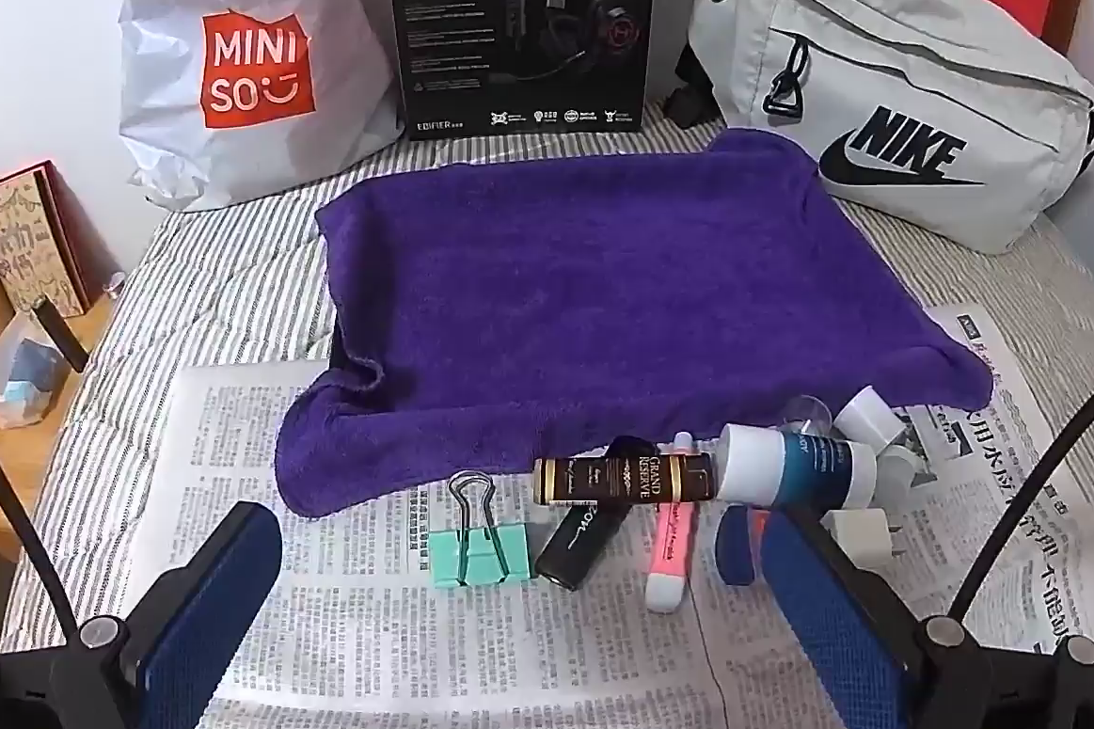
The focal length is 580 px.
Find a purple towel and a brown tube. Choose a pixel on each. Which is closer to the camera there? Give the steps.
Purple towel: pixel (522, 311), depth ≈ 33.8 cm
Brown tube: pixel (663, 477), depth ≈ 24.4 cm
Depths: 24.4 < 33.8
Closer to the camera: brown tube
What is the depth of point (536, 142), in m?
0.488
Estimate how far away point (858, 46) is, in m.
0.349
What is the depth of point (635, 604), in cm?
22.7
